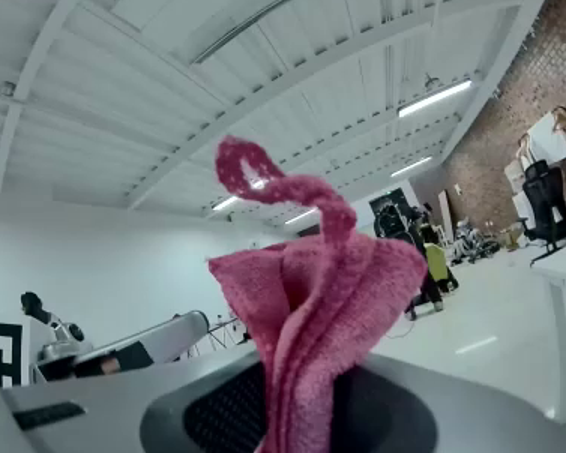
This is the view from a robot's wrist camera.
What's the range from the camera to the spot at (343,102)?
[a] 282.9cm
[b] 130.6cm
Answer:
a
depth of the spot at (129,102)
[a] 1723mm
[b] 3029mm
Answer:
a
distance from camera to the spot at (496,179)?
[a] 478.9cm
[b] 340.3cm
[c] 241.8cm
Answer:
b
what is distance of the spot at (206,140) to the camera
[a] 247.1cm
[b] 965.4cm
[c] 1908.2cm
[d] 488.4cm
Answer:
a
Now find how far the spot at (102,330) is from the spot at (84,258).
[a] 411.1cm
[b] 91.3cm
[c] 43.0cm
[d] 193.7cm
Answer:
b
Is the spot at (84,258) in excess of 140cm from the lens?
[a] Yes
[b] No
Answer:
a
